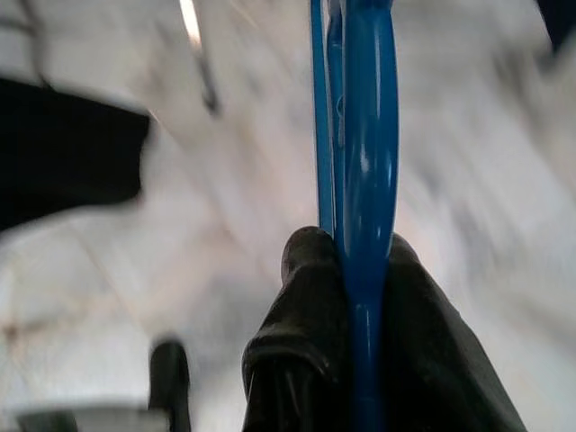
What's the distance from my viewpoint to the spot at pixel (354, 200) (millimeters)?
around 66mm
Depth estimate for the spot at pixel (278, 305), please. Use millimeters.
around 65mm
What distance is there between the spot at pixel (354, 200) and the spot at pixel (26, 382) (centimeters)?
around 85.3cm
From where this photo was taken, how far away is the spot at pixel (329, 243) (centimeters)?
around 8.1cm
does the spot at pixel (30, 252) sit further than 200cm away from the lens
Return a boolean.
false
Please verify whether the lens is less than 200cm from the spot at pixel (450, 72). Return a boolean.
true
